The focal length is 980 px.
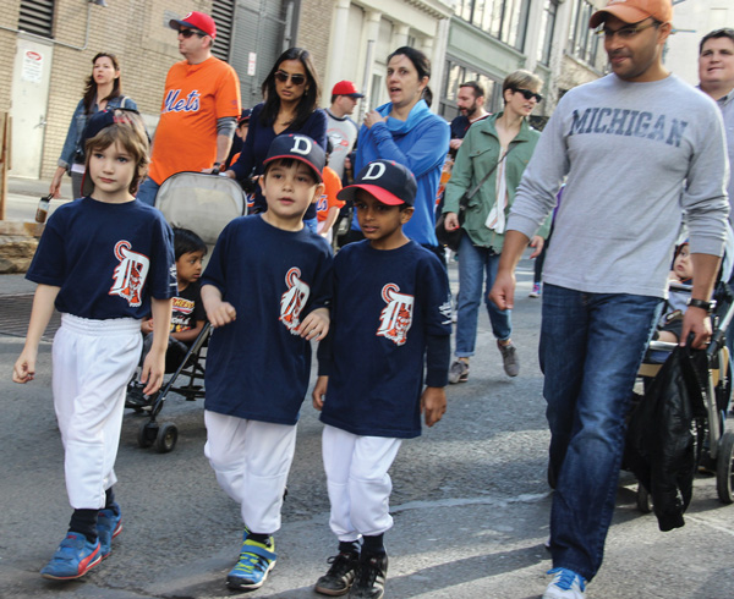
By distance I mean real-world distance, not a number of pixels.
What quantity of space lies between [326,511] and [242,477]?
79cm

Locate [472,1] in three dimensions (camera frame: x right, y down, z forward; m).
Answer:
(3.53, -9.95, 32.81)

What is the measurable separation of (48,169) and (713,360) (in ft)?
50.3

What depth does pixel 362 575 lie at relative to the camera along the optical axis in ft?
11.2

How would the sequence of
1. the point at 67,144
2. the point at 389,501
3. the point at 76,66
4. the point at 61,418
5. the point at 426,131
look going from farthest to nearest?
the point at 76,66
the point at 67,144
the point at 426,131
the point at 389,501
the point at 61,418

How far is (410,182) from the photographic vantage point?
143 inches

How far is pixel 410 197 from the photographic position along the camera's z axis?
3629mm

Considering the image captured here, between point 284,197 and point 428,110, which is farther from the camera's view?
point 428,110

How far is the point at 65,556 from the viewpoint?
3.32 m

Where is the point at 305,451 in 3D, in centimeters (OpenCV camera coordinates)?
(-32, 80, 517)

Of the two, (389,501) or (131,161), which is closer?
(131,161)

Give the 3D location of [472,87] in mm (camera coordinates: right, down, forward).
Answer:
(1048, -2102, 9734)

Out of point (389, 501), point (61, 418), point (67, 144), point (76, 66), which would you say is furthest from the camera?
point (76, 66)

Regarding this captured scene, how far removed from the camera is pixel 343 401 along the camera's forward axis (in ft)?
11.4

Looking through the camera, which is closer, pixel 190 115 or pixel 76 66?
pixel 190 115

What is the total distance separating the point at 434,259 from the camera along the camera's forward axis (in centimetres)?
358

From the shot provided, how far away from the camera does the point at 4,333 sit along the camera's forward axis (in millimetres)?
6926

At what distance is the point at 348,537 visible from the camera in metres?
3.53

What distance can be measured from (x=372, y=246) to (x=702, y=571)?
185 cm

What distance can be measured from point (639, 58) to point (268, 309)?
162cm

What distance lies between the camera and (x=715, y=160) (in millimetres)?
3553

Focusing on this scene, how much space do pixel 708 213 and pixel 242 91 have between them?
19715 mm

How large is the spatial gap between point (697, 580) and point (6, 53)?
15485mm
